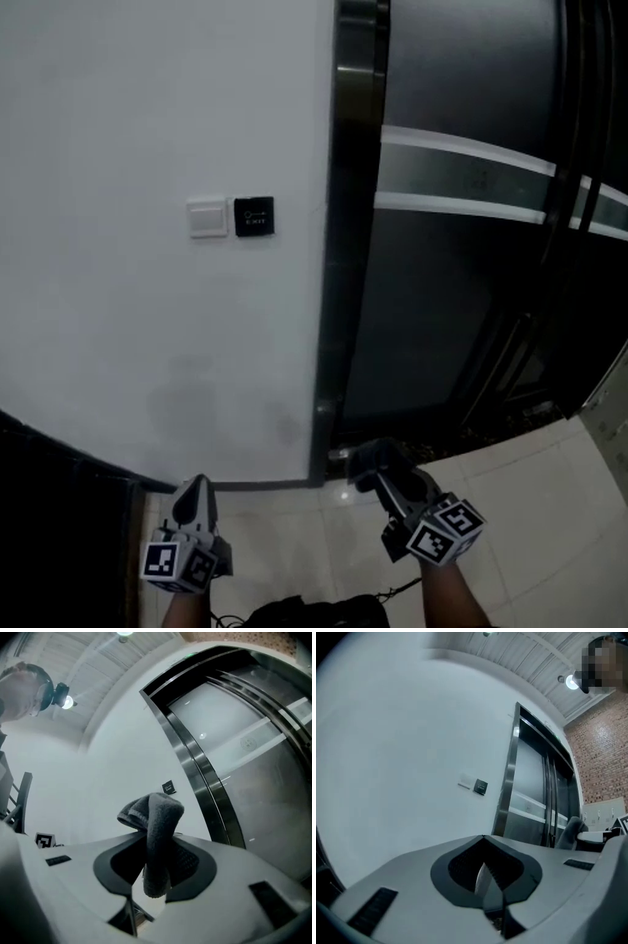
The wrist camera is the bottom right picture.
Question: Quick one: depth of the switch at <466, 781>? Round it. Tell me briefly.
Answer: Maybe 23 inches.

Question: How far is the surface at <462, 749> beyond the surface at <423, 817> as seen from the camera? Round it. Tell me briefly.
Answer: Close to 6 inches.

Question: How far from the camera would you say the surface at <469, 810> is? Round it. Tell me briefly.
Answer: It's roughly 21 inches from the lens.

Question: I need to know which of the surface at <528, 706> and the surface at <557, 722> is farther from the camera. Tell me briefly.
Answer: Looks like the surface at <557, 722>.

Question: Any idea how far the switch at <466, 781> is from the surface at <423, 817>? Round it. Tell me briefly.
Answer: About 12 inches apart.

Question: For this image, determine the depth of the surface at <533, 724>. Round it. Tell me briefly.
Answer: 52 inches.

